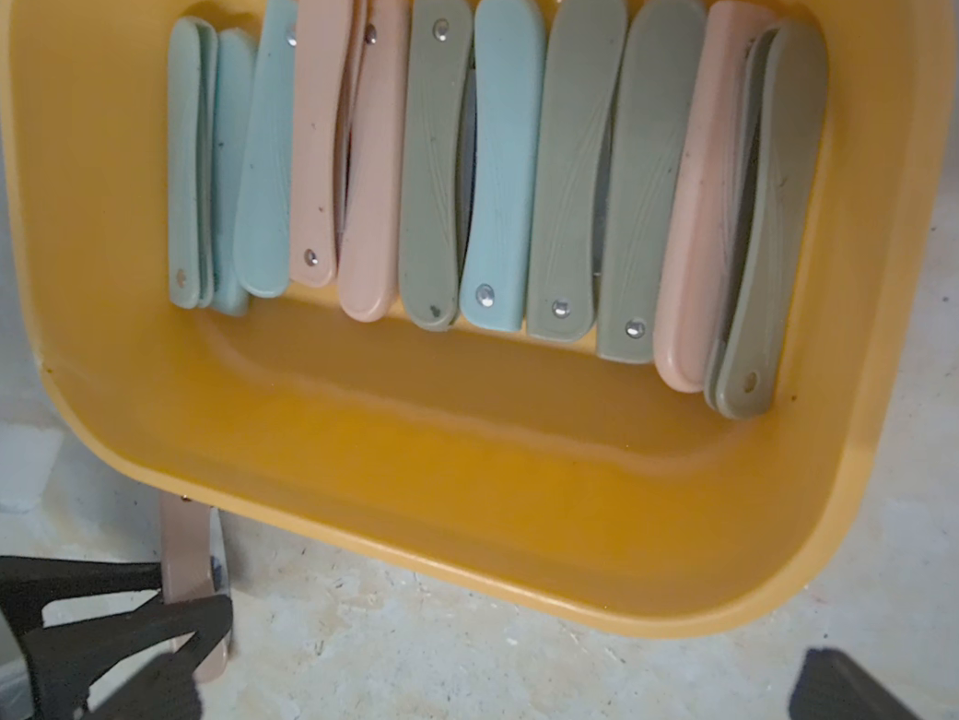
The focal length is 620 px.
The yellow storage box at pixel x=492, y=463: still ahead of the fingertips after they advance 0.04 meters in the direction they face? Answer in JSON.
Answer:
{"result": true}
